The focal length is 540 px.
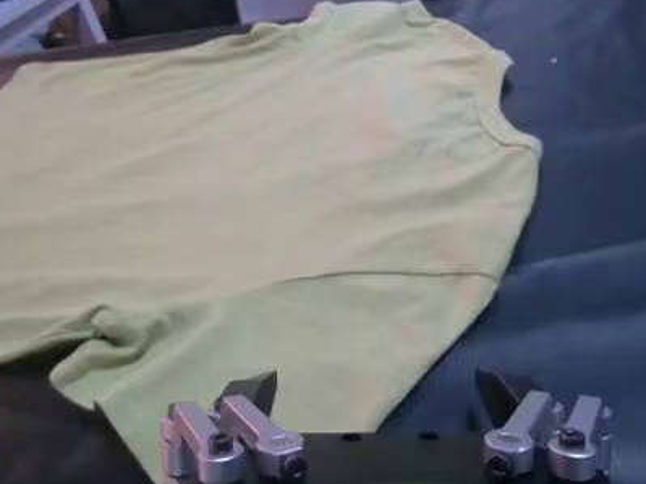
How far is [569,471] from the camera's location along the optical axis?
142mm

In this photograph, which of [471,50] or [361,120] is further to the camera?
[471,50]

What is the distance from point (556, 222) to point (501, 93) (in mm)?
178

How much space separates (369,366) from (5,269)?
26.0 cm

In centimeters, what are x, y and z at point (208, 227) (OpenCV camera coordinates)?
(-7.8, -1.0, 36.8)

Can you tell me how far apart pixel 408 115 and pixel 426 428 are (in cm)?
28.5

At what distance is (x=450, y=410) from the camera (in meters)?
0.241

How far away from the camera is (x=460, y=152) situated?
0.395 meters

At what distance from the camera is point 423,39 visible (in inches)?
22.11

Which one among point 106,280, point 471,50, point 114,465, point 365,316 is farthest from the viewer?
point 471,50

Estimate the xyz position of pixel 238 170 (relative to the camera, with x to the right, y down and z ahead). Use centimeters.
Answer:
(-6.4, -5.5, 41.7)

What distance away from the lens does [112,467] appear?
0.247m

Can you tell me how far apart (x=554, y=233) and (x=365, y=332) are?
0.136 metres

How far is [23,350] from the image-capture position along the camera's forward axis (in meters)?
0.305

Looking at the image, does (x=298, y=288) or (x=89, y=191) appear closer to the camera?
(x=298, y=288)

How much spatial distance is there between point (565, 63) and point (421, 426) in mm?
398

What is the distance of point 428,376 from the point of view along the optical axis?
10.08 inches

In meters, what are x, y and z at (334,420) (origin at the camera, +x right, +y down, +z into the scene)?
(0.005, 0.083, 0.245)

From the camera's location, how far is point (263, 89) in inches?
20.56

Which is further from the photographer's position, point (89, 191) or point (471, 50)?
point (471, 50)

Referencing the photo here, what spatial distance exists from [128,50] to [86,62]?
0.052m

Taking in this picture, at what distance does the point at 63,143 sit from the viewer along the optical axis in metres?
0.490

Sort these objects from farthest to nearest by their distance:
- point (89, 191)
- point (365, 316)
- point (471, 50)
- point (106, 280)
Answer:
point (471, 50) → point (89, 191) → point (106, 280) → point (365, 316)
